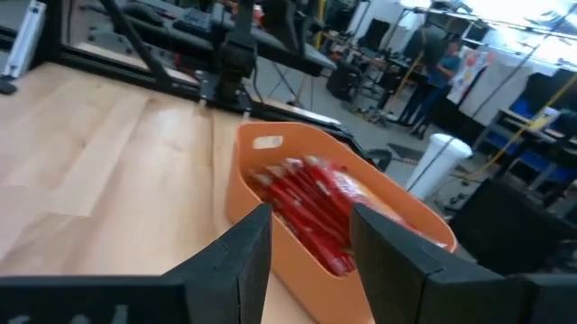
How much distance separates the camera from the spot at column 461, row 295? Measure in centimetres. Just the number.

4.9

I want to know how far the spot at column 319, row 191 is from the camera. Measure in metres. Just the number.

0.364

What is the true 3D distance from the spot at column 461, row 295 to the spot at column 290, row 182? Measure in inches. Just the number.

13.7

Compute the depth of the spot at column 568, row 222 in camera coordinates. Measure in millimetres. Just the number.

2072

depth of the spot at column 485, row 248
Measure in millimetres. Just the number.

2351

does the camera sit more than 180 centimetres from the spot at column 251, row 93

no

